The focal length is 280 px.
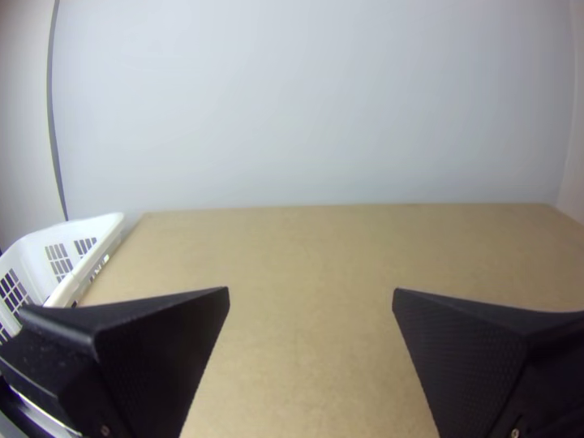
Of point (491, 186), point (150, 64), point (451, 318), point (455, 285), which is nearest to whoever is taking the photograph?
point (451, 318)

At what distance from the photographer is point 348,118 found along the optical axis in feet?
2.095

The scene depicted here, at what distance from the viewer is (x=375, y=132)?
65.7cm

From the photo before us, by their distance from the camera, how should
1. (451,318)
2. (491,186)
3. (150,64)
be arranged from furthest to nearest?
(491,186)
(150,64)
(451,318)

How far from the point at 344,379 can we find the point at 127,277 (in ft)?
1.053

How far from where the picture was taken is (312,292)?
33.7 cm

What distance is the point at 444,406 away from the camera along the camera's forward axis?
2.41 inches

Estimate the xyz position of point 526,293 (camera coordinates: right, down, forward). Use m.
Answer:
(0.349, 0.111, 0.298)

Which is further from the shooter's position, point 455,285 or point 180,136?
point 180,136

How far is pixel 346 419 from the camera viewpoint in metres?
0.181

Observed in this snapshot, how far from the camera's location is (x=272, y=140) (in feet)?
2.122

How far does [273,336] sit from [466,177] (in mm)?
758

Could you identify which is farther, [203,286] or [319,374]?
[203,286]

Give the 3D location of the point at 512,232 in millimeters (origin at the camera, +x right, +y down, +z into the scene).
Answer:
(488, 28, 482)

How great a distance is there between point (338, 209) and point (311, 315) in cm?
32.2

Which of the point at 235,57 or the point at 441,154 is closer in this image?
the point at 235,57

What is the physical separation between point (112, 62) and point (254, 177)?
50.3cm

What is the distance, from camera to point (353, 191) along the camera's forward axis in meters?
0.715

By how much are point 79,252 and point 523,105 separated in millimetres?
1343

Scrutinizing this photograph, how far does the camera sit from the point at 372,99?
62.3 centimetres

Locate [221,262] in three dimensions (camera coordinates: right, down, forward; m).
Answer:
(-0.103, 0.063, 0.396)

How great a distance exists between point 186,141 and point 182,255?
0.339 meters

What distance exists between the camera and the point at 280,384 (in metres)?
0.217
